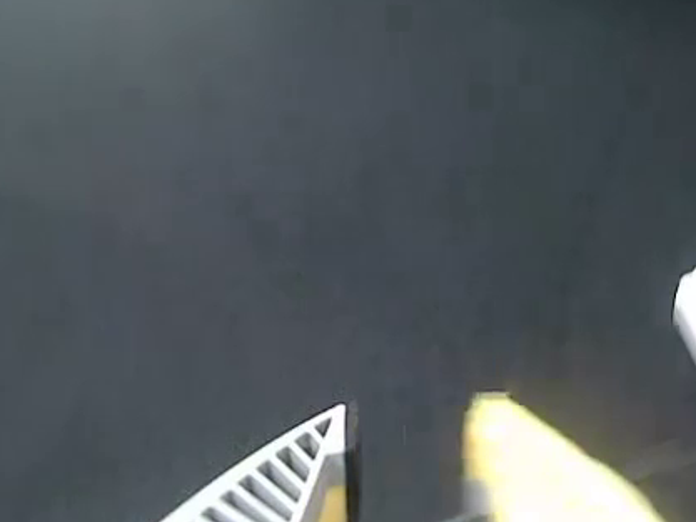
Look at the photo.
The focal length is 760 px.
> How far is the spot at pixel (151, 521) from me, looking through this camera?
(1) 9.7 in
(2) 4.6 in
1
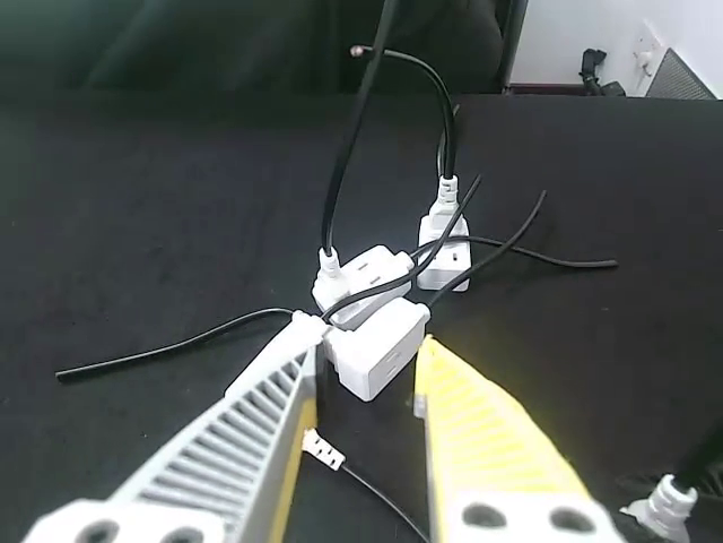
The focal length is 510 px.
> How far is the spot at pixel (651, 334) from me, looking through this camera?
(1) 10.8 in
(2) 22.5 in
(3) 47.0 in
1
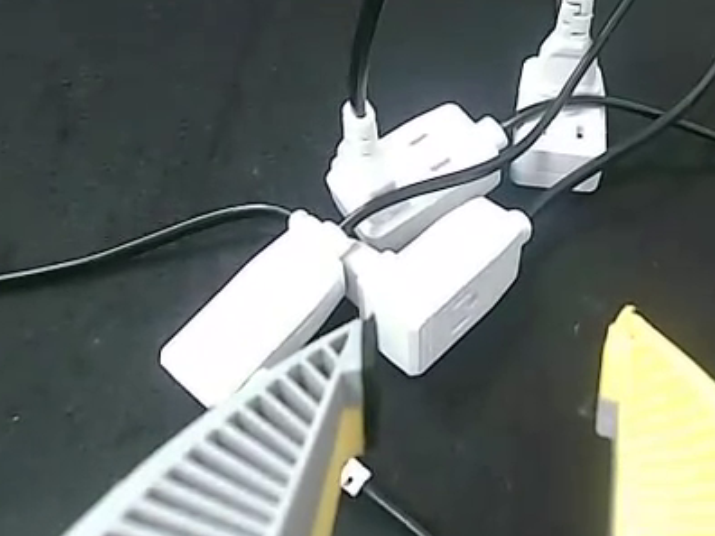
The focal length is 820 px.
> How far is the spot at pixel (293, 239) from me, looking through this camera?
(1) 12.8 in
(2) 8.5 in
2
